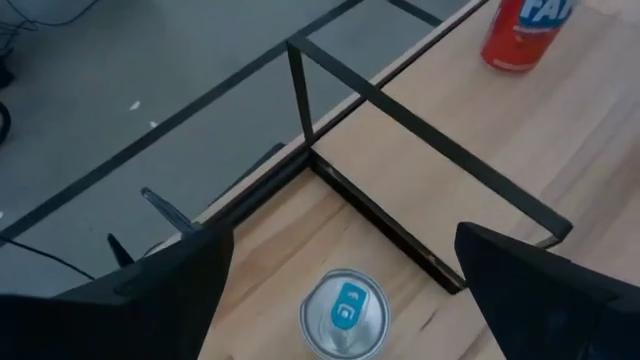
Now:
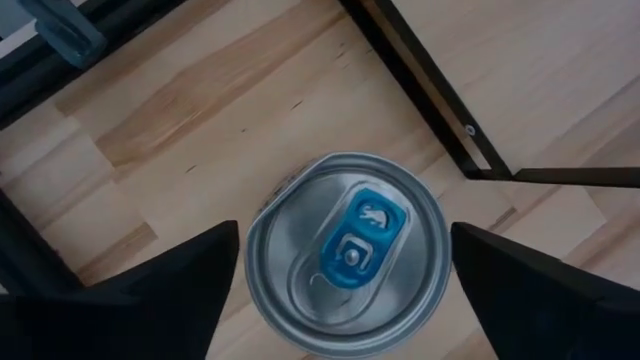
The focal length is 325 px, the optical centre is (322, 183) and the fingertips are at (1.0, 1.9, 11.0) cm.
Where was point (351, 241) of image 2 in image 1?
[343, 306]
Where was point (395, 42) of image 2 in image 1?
[377, 215]
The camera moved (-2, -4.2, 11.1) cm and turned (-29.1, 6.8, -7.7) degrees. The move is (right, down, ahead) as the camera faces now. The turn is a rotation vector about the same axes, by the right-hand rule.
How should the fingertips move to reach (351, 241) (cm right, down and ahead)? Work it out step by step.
In image 1: (343, 306)
Lens distortion: small
Without the rotation = (343, 306) rotated by (29.1, -6.8, 7.7) degrees = (299, 135)
Shift in y = 135 - 241 = -106 px
Pixels from centre = 135 - 183 = -48 px
Depth = (focal length * move down - pixels from centre * move ahead) / shift = (325 * (-4.2) - (-48) * 11.1) / (-106) = (-1365 - (-532.8)) / (-106) = -832.2 / (-106) = 7.9 cm
Right of the camera = (x - centre x) * depth / focal length = (351 - 322) * 7.9 / 325 = 0.7 cm
Down from the camera = (y - centre y) * depth / focal length = (241 - 183) * 7.9 / 325 = 1.4 cm
From the fingertips = (right, down, depth) - fingertips = (0.7, 1.4, 7.9) - (1.0, 1.9, 11.0) = (-0.3, -0.5, -3.1) cm
Between the fingers? maybe
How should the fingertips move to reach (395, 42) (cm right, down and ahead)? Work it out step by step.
In image 1: (377, 215)
Lens distortion: small
Without the rotation = (377, 215) rotated by (29.1, -6.8, 7.7) degrees = (347, 48)
Shift in x = 347 - 395 = -48 px
Pixels from centre = 347 - 322 = 25 px
Depth = (focal length * move right - pixels from centre * move ahead) / shift = (325 * (-2) - 25 * 11.1) / (-48) = (-650 - 277.5) / (-48) = -927.5 / (-48) = 19.3 cm
Right of the camera = (x - centre x) * depth / focal length = (395 - 322) * 19.3 / 325 = 4.3 cm
Down from the camera = (y - centre y) * depth / focal length = (42 - 183) * 19.3 / 325 = -8.4 cm
From the fingertips = (right, down, depth) - fingertips = (4.3, -8.4, 19.3) - (1.0, 1.9, 11.0) = (3.3, -10.3, 8.3) cm
Between the fingers? no
